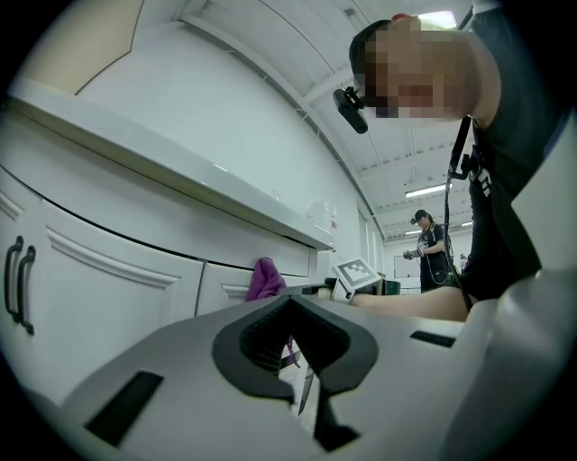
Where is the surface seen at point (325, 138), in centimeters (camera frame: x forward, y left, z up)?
(200.1, -61.8, 157.3)

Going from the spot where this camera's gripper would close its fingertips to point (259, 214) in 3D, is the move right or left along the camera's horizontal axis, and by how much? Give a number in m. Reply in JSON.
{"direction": "left", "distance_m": 0.061}

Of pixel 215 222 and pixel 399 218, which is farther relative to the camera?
pixel 399 218

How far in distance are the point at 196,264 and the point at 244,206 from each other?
4.78 inches

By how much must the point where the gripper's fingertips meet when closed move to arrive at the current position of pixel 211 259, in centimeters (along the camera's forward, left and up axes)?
(9.8, 13.7, 0.5)

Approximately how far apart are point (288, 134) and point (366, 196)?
2702 mm

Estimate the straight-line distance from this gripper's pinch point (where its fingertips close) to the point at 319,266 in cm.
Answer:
85.0

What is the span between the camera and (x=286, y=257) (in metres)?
0.345

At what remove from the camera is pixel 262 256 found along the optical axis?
0.290 metres

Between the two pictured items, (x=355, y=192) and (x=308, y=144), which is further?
(x=355, y=192)

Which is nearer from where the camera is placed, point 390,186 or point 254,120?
point 254,120

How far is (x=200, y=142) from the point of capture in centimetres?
61.4

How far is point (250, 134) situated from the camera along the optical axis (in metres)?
0.903

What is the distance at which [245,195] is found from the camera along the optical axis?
22.0 cm

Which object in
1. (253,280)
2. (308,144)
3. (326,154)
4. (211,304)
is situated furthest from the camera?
(326,154)

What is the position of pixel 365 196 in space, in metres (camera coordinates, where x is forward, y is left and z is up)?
(3.114, -1.947, 0.862)

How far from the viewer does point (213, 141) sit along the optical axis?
26.58 inches

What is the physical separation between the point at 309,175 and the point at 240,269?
4.757 ft

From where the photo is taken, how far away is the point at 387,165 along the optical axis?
88.05 inches

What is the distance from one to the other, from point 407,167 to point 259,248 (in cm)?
316.8

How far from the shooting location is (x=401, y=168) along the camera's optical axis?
2066mm

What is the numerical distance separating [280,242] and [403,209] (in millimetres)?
4537

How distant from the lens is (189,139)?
0.566m

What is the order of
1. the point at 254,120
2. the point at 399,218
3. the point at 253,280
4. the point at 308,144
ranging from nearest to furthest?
the point at 253,280 < the point at 254,120 < the point at 308,144 < the point at 399,218

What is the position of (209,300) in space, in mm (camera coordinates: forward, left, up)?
(190, 129, -114)

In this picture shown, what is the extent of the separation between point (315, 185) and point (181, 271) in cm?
154.2

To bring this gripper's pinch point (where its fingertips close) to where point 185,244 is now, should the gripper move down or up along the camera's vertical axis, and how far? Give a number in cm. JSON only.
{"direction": "up", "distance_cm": 3.2}
